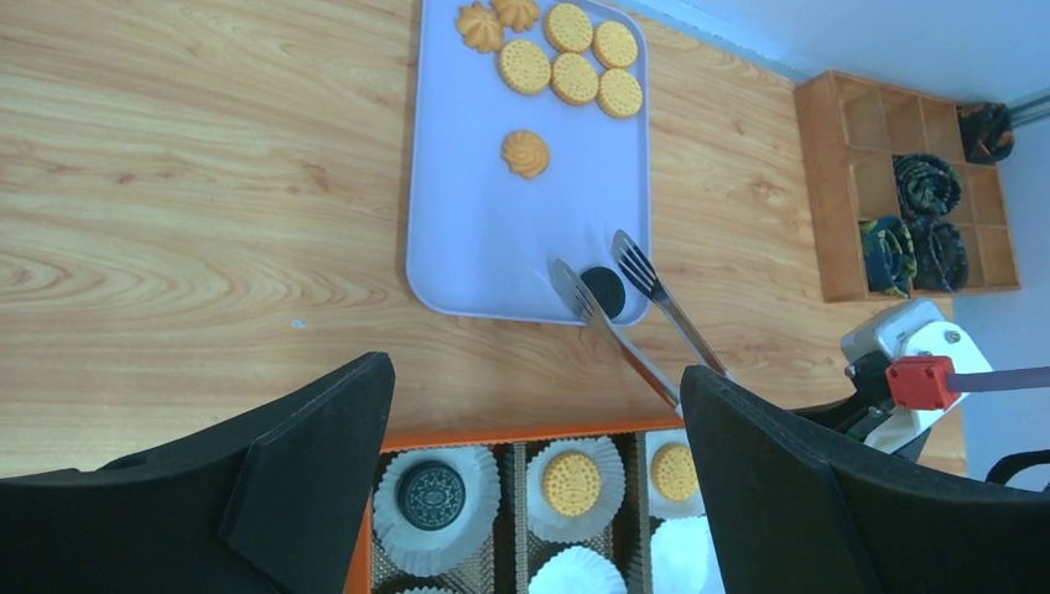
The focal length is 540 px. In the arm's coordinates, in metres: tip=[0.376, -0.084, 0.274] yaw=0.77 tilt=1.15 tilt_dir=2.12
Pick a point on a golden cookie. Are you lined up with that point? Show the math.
Golden cookie: at (570, 473)
Where the gripper would land if lowered vertically: (375, 398)
Offset right in the picture ≈ 0.151 m
Offset up in the picture ≈ -0.053 m
Picture right, in the arm's axes = (cos(yaw), sin(yaw)) = (cos(0.77), sin(0.77)) = (0.718, 0.696)
Picture up, in the arm's axes = (-sin(yaw), cos(yaw)) = (-0.696, 0.718)
Move = offset right × picture right + offset up × picture up = 0.151 × (0.718, 0.696) + (-0.053) × (-0.696, 0.718) = (0.145, 0.067) m
Target = tip + move = (0.376, -0.084) + (0.145, 0.067) = (0.521, -0.017) m
Distance to move = √(0.145² + 0.067²) = 0.160 m
Lined up (within 0.02 m)? 0.160 ≥ 0.02, so no
